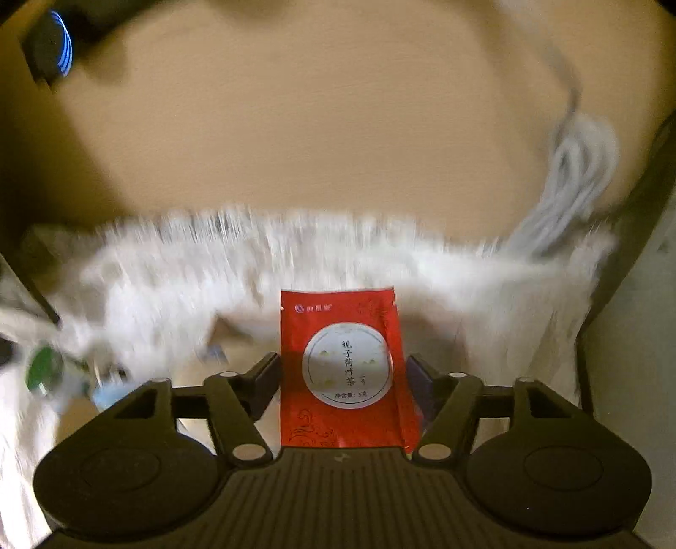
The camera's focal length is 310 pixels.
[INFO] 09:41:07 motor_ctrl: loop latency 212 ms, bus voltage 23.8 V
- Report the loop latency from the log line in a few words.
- 212 ms
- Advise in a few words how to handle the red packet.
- Grip gently to avoid tearing it
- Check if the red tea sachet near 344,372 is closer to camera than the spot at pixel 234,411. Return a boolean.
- false
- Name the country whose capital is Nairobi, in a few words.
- Kenya
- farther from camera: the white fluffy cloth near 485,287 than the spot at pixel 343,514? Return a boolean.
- true
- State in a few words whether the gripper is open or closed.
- Open, jaws apart
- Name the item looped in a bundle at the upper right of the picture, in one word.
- Cable
